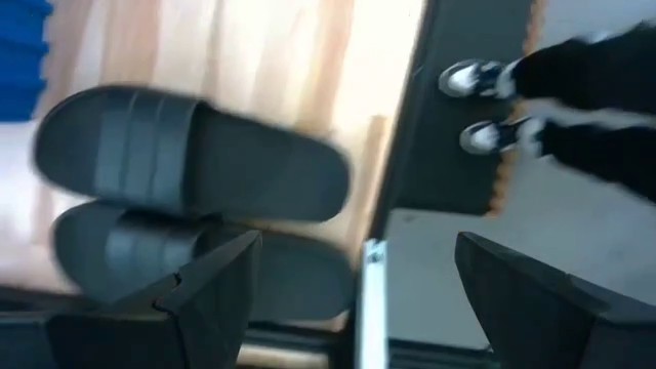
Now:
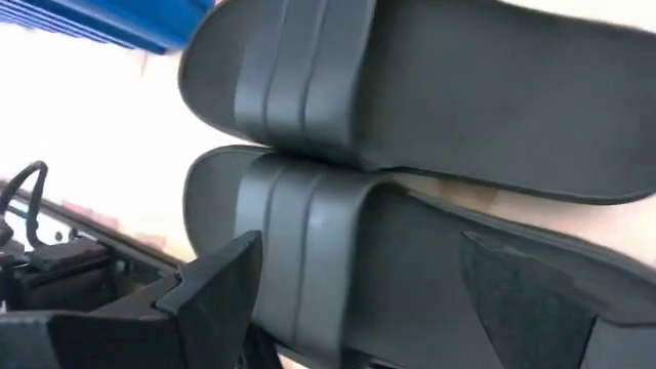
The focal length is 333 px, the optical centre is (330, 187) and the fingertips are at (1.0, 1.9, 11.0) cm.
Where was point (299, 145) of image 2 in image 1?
[144, 207]
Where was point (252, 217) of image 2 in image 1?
[122, 260]
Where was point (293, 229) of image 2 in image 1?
[153, 264]
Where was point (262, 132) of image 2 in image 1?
[119, 202]
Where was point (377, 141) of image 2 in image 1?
[200, 199]
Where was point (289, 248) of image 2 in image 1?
[150, 276]
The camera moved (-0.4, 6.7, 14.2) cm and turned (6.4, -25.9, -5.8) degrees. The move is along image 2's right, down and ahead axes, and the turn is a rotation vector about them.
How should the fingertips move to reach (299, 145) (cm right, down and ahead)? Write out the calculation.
Match in image 1: (144, 207)
Lens distortion: small
With the camera's turn undone = (144, 207) rotated by (-6.4, 25.9, 5.8) degrees = (307, 231)
Parallax in y = 231 - 145 = 86 px
Pixels from centre = 231 - 187 = 44 px
Depth = (focal length * move down - pixels from centre * move ahead) / parallax = (333 * 6.7 - 44 * 14.2) / 86 = (2231.1 - 624.8) / 86 = 1606.3 / 86 = 18.7 cm
Right of the camera = (x - centre x) * depth / focal length = (299 - 330) * 18.7 / 333 = -1.7 cm
Down from the camera = (y - centre y) * depth / focal length = (145 - 187) * 18.7 / 333 = -2.4 cm
From the fingertips = (right, down, depth) - fingertips = (-1.7, -2.4, 18.7) - (1.0, 1.9, 11.0) = (-2.7, -4.3, 7.7) cm
If I closed now, would that point be between the fingertips? no
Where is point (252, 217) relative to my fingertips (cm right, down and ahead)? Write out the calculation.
Match in image 1: (122, 260)
Lens distortion: small
With the camera's turn undone = (122, 260) rotated by (-6.4, 25.9, 5.8) degrees = (285, 274)
Parallax in y = 274 - 217 = 57 px
Pixels from centre = 274 - 187 = 87 px
Depth = (focal length * move down - pixels from centre * move ahead) / parallax = (333 * 6.7 - 87 * 14.2) / 57 = (2231.1 - 1235.4) / 57 = 995.7 / 57 = 17.5 cm
Right of the camera = (x - centre x) * depth / focal length = (252 - 330) * 17.5 / 333 = -4.1 cm
Down from the camera = (y - centre y) * depth / focal length = (217 - 187) * 17.5 / 333 = 1.6 cm
From the fingertips = (right, down, depth) - fingertips = (-4.1, 1.6, 17.5) - (1.0, 1.9, 11.0) = (-5.1, -0.3, 6.5) cm
If I closed now, would that point be between the fingertips? no
